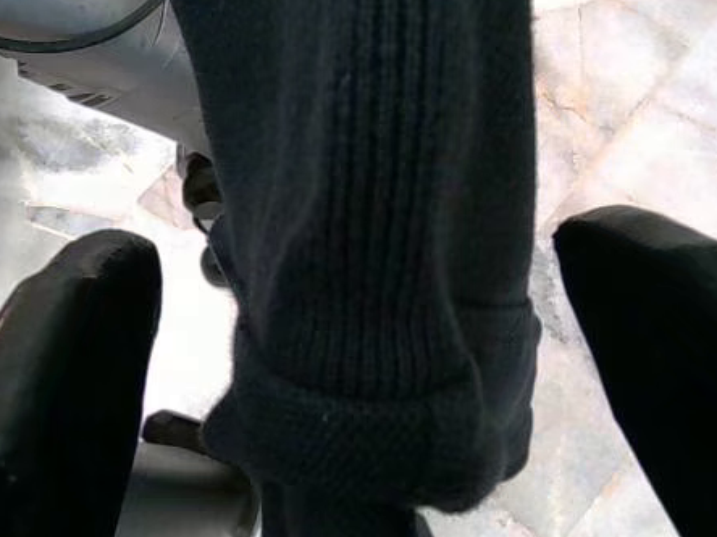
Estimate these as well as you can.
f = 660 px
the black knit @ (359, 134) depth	6.2 cm
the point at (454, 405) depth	6.8 cm
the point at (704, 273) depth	7.5 cm
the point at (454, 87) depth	6.4 cm
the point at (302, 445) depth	6.7 cm
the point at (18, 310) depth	6.9 cm
